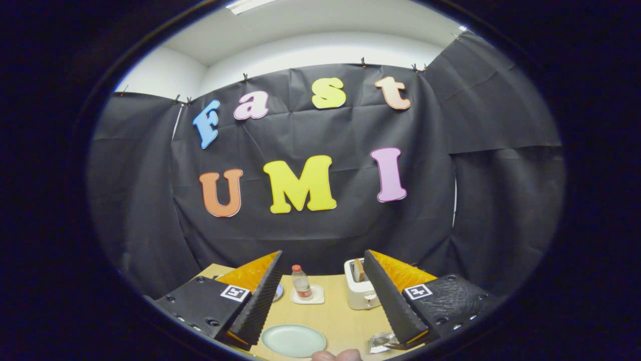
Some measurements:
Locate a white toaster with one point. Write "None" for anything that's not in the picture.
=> (360, 293)
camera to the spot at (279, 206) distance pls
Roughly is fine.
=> 81 cm
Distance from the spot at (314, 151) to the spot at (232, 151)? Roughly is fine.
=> 49 cm
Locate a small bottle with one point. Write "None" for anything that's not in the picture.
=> (302, 283)
